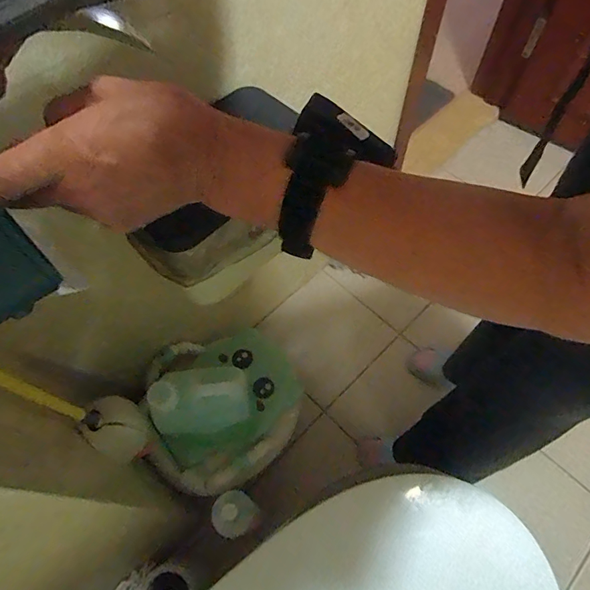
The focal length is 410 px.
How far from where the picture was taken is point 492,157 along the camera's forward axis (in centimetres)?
155.6

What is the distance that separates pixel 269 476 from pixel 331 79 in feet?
2.710

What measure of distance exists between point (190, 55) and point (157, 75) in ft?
0.166

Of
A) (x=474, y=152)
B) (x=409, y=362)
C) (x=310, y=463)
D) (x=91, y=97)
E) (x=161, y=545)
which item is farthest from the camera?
(x=474, y=152)

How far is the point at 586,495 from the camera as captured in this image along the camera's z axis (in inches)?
38.71

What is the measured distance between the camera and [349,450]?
966 mm

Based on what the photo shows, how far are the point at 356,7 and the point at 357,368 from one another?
797 mm

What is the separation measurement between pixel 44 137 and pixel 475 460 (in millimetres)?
727

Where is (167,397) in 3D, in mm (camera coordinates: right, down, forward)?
(-197, 159, 634)

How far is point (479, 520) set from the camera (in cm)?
53.2

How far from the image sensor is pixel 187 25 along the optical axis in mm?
473

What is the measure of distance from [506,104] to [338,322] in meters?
1.090

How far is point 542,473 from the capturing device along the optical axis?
1.087 meters

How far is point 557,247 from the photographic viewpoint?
21.7cm

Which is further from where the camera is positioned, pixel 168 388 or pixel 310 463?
pixel 310 463

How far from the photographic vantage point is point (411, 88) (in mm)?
933

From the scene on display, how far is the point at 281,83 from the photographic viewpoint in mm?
641

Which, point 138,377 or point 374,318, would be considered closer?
point 138,377

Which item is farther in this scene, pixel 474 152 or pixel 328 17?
pixel 474 152

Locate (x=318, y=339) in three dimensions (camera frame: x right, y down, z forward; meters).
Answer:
(0.066, 0.124, 1.144)

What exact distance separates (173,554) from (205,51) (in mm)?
865

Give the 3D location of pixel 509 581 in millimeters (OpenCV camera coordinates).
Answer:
(264, 353, 505)

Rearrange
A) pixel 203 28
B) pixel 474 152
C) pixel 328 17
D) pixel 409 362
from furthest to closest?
pixel 474 152, pixel 409 362, pixel 328 17, pixel 203 28
